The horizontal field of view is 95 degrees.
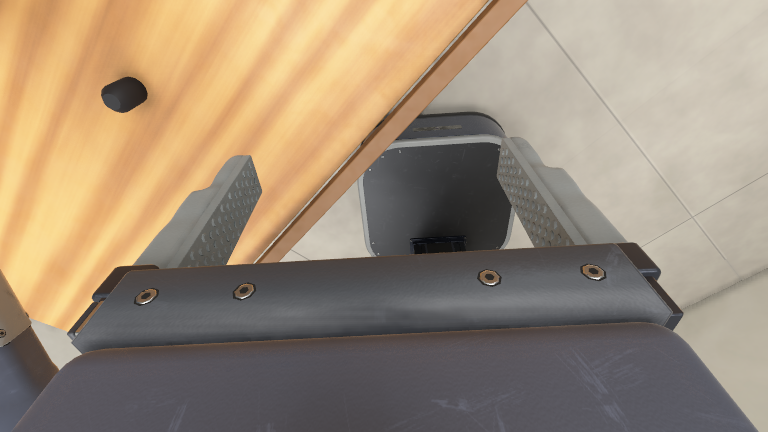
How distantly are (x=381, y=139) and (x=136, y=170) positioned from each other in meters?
0.303

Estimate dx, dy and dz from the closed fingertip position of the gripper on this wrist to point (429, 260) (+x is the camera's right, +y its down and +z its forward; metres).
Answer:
(0.013, 0.033, -0.085)

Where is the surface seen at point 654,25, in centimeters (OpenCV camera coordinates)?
(77.6, -54.7, 101.2)

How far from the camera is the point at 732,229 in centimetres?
146.0

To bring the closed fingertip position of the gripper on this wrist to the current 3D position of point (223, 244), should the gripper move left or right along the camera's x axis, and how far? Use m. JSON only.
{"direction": "left", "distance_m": 0.054}

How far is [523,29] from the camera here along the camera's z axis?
101.5cm

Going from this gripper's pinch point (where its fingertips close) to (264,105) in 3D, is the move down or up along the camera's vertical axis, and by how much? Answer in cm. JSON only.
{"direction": "up", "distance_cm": 9.7}

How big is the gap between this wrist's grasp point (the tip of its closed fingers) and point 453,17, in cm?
25.0

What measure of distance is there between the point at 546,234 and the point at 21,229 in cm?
65.9

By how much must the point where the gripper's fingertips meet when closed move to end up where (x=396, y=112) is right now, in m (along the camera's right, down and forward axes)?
(0.016, -0.085, 0.205)

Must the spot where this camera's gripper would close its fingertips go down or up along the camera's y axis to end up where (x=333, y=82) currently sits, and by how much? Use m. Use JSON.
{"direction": "up", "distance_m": 0.117}

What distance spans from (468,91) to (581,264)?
1143 millimetres

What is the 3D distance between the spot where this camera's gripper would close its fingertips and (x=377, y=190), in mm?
876

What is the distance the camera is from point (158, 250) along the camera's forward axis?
10.6 cm

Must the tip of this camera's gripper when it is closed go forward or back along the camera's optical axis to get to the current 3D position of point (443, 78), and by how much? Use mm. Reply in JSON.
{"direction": "forward", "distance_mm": 185}

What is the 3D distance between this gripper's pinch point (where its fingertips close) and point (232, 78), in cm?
28.3

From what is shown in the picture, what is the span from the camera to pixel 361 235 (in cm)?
146.0

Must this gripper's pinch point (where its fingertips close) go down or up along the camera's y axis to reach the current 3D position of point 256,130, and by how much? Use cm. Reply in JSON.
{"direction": "up", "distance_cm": 7.4}

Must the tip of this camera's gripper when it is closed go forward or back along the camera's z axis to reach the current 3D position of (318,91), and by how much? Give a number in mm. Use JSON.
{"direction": "forward", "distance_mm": 213}

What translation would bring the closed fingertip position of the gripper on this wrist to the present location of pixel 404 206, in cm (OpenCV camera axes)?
(6.6, -0.6, 90.8)
